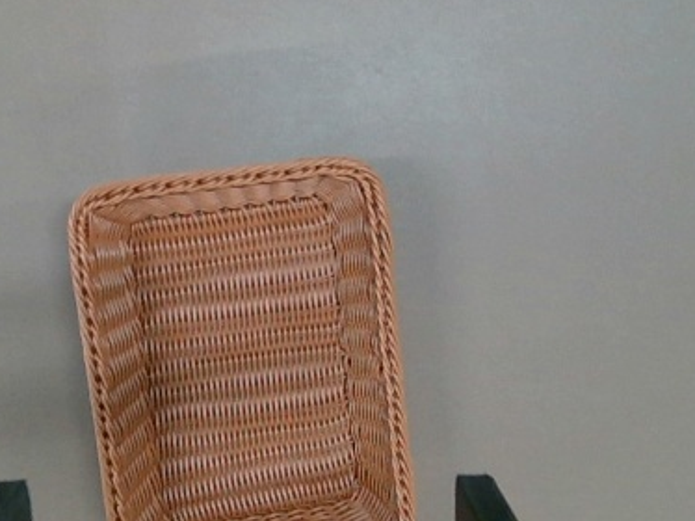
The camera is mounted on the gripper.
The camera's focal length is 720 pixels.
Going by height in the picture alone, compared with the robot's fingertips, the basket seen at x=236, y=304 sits higher.
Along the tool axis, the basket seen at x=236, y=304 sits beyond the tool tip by 44.5 centimeters.
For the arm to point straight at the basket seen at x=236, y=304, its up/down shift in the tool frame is 5.7 centimeters down.
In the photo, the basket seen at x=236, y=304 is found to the left of the gripper.
